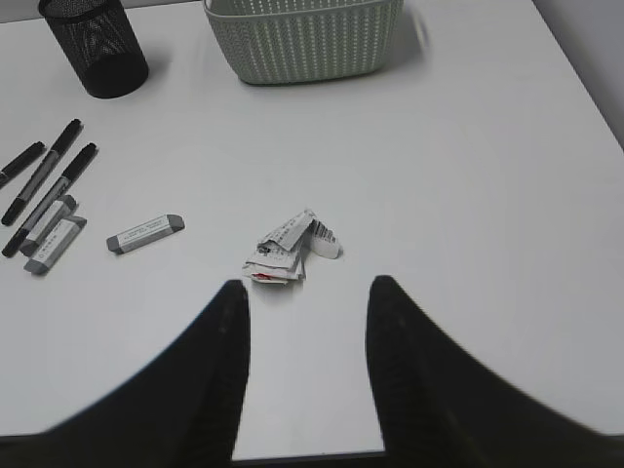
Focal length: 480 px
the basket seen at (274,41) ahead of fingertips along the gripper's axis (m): 0.38
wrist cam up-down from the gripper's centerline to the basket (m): up 0.04
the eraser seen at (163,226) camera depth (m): 0.39
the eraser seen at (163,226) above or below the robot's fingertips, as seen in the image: above
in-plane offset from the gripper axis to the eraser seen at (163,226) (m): left 0.12 / down 0.10
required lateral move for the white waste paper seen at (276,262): left
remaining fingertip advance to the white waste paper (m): 0.21
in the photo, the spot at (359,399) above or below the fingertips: below
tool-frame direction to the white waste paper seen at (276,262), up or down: down
